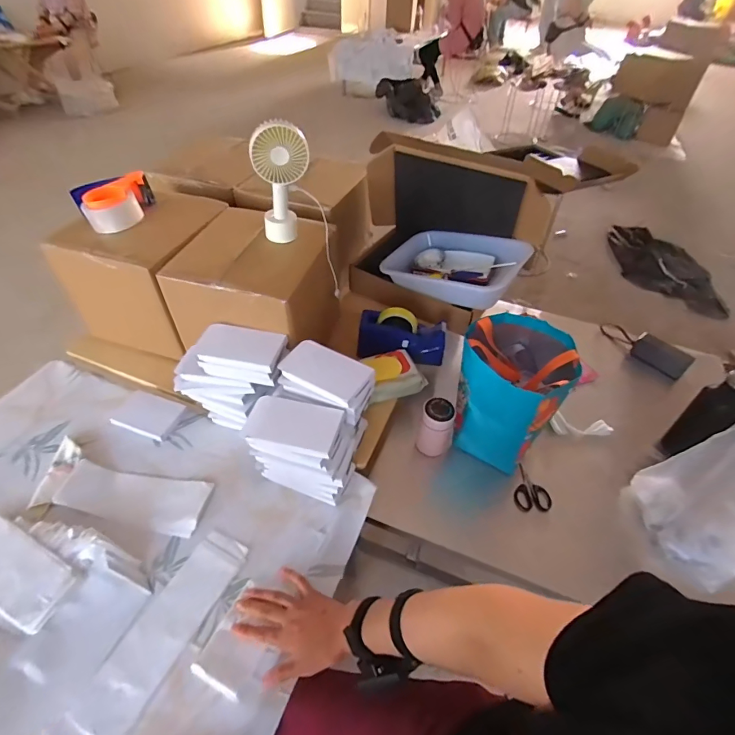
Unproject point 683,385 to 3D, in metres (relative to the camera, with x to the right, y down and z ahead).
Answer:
(0.834, 0.047, 1.099)

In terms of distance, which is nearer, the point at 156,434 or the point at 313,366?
the point at 313,366

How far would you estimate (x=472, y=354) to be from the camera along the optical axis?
0.77m

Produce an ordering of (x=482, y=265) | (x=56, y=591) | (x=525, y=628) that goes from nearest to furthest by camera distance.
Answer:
1. (x=525, y=628)
2. (x=56, y=591)
3. (x=482, y=265)

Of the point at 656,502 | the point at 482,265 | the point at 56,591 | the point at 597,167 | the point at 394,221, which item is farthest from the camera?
the point at 597,167

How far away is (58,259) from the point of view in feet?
2.72

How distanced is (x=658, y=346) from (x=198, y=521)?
119.1 cm

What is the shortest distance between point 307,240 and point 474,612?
27.98 inches

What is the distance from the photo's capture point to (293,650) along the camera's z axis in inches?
22.15

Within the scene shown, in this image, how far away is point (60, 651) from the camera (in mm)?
565

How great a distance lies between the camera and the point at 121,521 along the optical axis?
70.5cm

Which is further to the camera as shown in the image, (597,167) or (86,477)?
(597,167)

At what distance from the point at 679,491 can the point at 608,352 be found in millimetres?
488

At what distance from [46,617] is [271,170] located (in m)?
0.78

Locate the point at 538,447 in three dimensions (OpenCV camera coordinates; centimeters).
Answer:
(37.7, 17.7, 91.7)

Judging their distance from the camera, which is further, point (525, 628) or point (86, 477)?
point (86, 477)

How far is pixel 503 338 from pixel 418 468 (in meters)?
0.37

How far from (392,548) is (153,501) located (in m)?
0.53

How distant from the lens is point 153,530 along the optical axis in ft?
2.29

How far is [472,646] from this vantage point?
394 millimetres

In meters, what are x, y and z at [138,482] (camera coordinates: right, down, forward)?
(-0.419, 0.210, 0.761)

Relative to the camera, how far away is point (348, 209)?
108.3 centimetres

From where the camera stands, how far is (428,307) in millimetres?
1090
